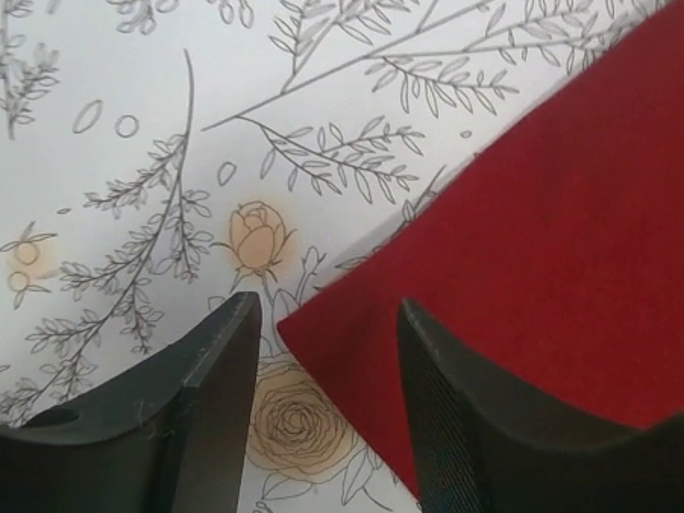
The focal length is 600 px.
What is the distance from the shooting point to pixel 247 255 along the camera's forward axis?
6.71 inches

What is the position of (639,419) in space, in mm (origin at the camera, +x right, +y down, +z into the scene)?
(89, 49, 180)

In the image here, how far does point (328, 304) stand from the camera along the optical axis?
6.75 inches

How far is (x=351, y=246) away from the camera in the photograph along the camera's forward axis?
170 millimetres

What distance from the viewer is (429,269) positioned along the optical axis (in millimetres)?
171

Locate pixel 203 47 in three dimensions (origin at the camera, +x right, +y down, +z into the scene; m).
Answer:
(-0.038, -0.057, 0.160)

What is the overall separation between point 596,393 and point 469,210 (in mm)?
68

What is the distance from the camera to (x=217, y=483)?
3.84 inches

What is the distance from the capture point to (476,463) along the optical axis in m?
0.066

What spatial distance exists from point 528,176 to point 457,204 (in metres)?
0.021

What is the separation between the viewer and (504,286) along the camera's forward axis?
0.564 feet

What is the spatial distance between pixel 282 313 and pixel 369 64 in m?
0.074

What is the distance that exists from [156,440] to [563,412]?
5.1cm

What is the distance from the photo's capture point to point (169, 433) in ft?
0.231

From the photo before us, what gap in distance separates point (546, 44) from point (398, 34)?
41 mm

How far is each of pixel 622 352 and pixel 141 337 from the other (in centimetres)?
14.1

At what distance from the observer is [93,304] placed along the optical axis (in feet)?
0.567

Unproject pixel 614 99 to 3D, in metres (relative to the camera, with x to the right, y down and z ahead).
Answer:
(0.075, -0.043, 0.162)
